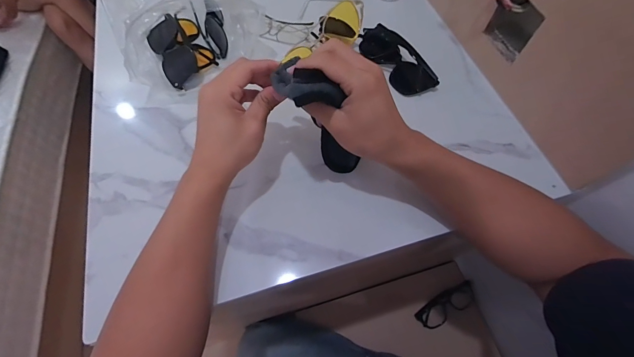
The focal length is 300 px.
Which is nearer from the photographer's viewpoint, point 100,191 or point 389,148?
point 389,148

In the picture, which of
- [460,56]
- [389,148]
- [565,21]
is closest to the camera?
[389,148]

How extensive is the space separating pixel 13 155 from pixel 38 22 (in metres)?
0.652

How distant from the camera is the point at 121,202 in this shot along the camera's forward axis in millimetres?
379

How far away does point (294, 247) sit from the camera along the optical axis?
13.94 inches

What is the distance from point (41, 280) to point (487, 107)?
131.3 centimetres

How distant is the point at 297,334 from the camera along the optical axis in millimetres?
628

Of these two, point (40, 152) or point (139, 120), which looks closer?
point (139, 120)

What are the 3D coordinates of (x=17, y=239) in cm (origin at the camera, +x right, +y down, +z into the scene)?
(-89.7, 18.3, 90.8)

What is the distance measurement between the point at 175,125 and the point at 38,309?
94.2 cm

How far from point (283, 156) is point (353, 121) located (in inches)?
5.58

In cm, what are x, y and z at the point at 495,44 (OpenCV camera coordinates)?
(26.1, -19.5, 44.3)

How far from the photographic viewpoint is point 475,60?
48.6 cm

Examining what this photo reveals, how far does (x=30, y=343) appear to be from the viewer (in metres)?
0.866

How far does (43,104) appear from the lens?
3.830 feet

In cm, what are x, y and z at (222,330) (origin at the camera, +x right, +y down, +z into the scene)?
(-34.6, 55.4, 110.9)

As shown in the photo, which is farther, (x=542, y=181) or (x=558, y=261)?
(x=542, y=181)

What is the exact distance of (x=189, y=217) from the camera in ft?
0.960

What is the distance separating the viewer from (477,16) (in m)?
0.452

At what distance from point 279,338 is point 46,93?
4.363 feet

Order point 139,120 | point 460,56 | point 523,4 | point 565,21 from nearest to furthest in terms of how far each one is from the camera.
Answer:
1. point 565,21
2. point 523,4
3. point 139,120
4. point 460,56

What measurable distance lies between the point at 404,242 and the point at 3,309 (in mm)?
1081

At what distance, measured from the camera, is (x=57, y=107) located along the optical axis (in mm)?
1235
